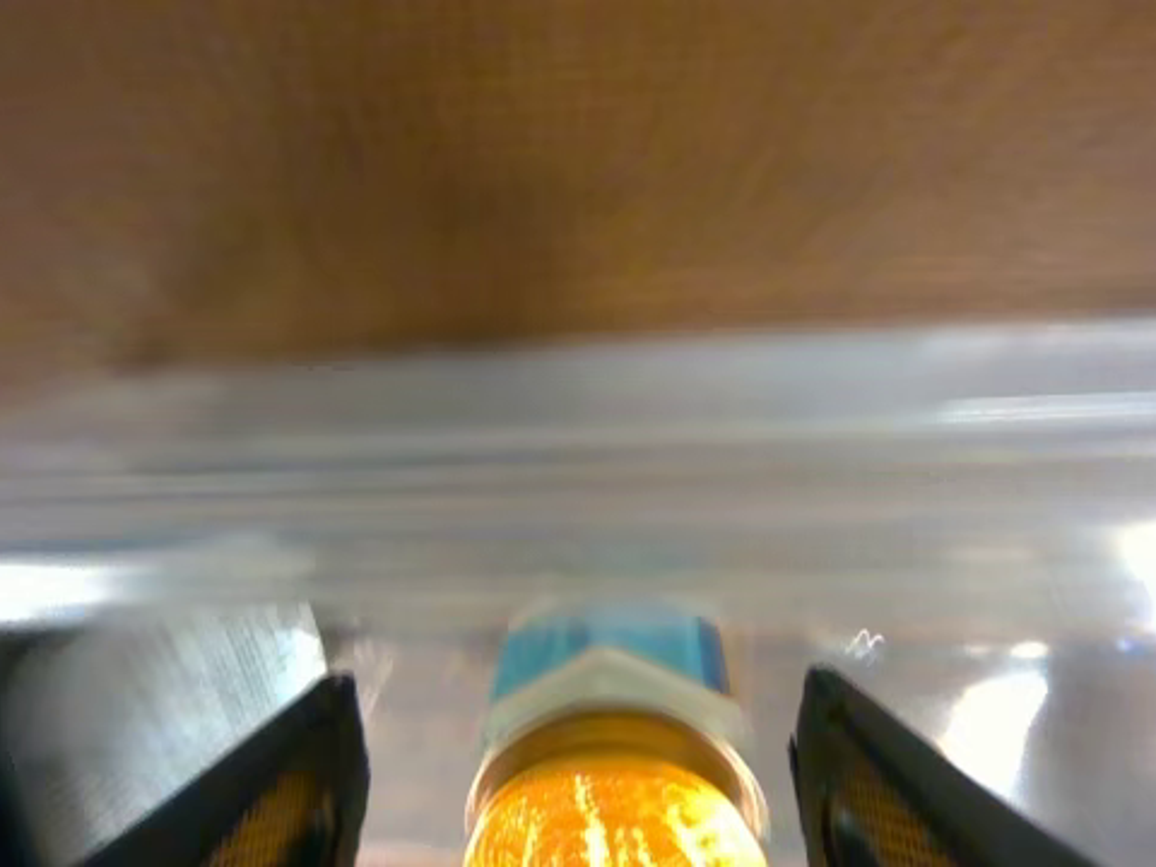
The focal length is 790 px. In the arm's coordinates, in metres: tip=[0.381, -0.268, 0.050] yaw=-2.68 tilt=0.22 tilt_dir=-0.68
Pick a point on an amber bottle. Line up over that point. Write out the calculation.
Amber bottle: pixel (610, 769)
Going straight down, the gripper lands at: (610, 540)
Offset right in the image ~ 0.004 m
Offset up in the image ~ -0.008 m
Image right, in the arm's axes = (cos(yaw), sin(yaw)) = (cos(-2.68), sin(-2.68)) = (-0.895, -0.445)
Image up, in the arm's axes = (-sin(yaw), cos(yaw)) = (0.445, -0.895)
Move = offset right * image right + offset up * image up = 0.004 * (-0.895, -0.445) + (-0.008) * (0.445, -0.895) = (-0.007, 0.005) m
New position = tip + move = (0.381, -0.268) + (-0.007, 0.005) = (0.374, -0.263) m
Length of the move = sqrt((-0.007)**2 + 0.005**2) = 0.009 m
Lined up already (within 0.02 m)? 0.009 < 0.02, so yes
